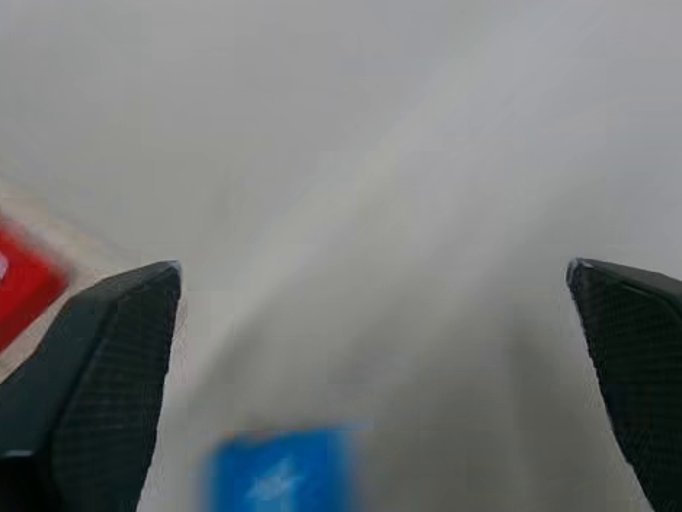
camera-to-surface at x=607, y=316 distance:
93 mm
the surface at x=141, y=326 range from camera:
82 mm
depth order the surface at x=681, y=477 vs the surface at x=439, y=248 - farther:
the surface at x=439, y=248
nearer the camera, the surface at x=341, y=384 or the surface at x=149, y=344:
the surface at x=149, y=344
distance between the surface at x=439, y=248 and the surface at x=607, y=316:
78 mm
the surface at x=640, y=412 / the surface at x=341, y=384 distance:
78 mm
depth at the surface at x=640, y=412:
84 mm
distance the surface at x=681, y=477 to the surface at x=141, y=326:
74 mm
